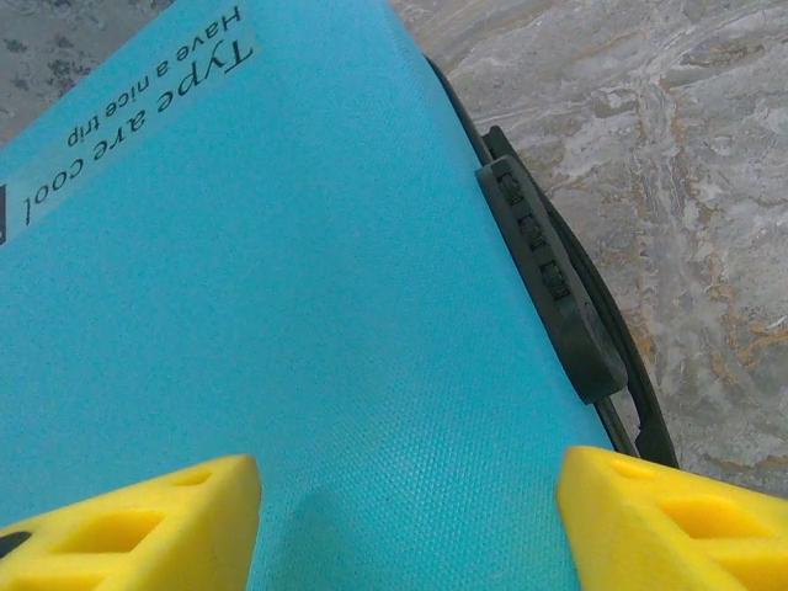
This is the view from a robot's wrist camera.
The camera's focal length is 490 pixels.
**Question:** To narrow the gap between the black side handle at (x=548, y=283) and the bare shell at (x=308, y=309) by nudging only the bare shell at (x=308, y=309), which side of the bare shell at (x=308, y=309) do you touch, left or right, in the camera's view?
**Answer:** left

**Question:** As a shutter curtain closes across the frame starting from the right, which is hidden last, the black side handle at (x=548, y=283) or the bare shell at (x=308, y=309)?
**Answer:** the bare shell

